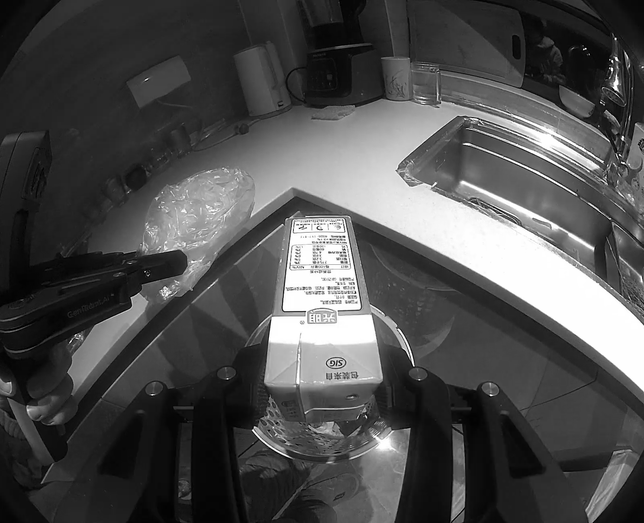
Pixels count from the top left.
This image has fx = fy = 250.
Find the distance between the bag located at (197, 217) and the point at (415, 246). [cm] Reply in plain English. That's roughly 21.8 centimetres.
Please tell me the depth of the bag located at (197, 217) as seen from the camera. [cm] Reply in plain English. Around 18.0 centimetres.
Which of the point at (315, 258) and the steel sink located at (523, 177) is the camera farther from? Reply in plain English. The steel sink located at (523, 177), by depth.
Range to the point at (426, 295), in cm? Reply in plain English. About 32.1 centimetres from the camera.
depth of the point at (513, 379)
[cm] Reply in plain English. The camera is 26.8 centimetres from the point at (513, 379).
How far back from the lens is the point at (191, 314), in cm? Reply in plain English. Roughly 33.8 centimetres.
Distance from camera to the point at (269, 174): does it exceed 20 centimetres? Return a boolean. True
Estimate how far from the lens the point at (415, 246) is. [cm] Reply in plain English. 26.0 centimetres.
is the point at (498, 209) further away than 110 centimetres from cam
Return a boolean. False
